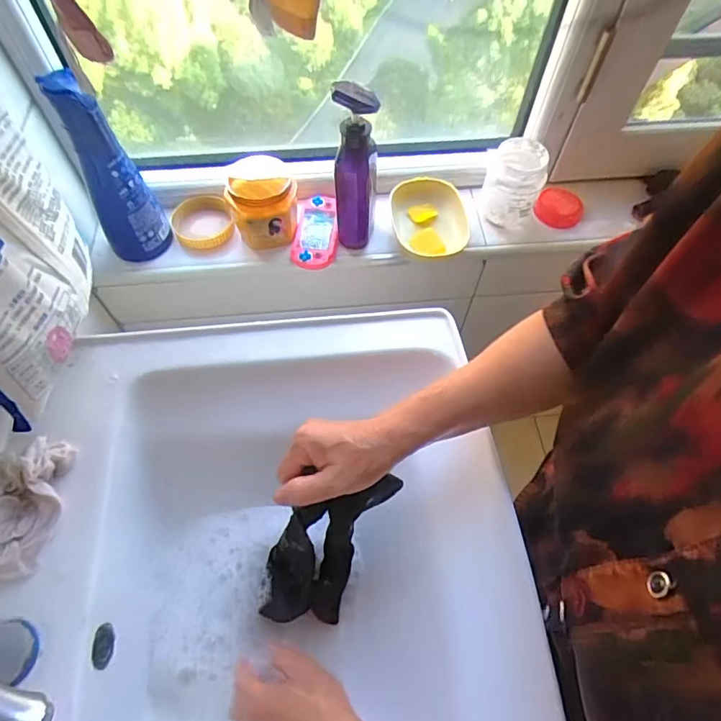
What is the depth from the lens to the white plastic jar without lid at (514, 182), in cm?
74.1
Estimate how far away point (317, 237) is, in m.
0.750
